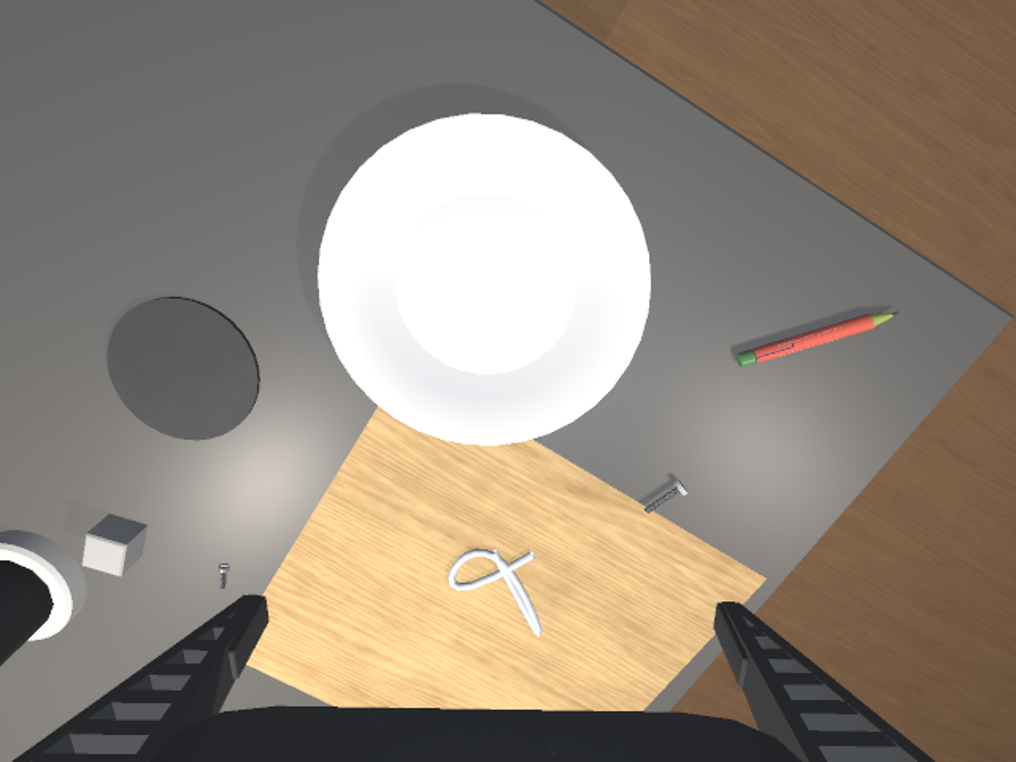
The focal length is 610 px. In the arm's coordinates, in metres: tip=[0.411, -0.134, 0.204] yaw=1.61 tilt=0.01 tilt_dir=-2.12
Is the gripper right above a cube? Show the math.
Cube: pixel (115, 545)
Spot straight below the gripper: (508, 326)
Error right in the picture ≈ -0.279 m
Error up in the picture ≈ -0.160 m
Picture right, in the arm's axes = (cos(yaw), sin(yaw)) = (cos(1.61), sin(1.61)) = (-0.039, 0.999)
Picture up, in the arm's axes = (-sin(yaw), cos(yaw)) = (-0.999, -0.039)
Move = error right · picture right + error up · picture up = -0.279 · (-0.039, 0.999) + (-0.160) · (-0.999, -0.039) = (0.171, -0.272) m
New position = tip + move = (0.411, -0.134) + (0.171, -0.272) = (0.582, -0.406) m
Distance to move = √(0.171² + (-0.272)²) = 0.321 m
Lined up (within 0.02 m)? 0.321 ≥ 0.02, so no
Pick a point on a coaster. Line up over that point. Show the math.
Coaster: pixel (183, 369)
Spot straight below the gripper: (508, 326)
Error right in the picture ≈ -0.224 m
Error up in the picture ≈ -0.034 m
Picture right, in the arm's axes = (cos(yaw), sin(yaw)) = (cos(1.61), sin(1.61)) = (-0.039, 0.999)
Picture up, in the arm's axes = (-sin(yaw), cos(yaw)) = (-0.999, -0.039)
Move = error right · picture right + error up · picture up = -0.224 · (-0.039, 0.999) + (-0.034) · (-0.999, -0.039) = (0.043, -0.222) m
New position = tip + move = (0.411, -0.134) + (0.043, -0.222) = (0.454, -0.356) m
Distance to move = √(0.043² + (-0.222)²) = 0.226 m
Lined up to begin with (within 0.02 m)? 0.226 ≥ 0.02, so no
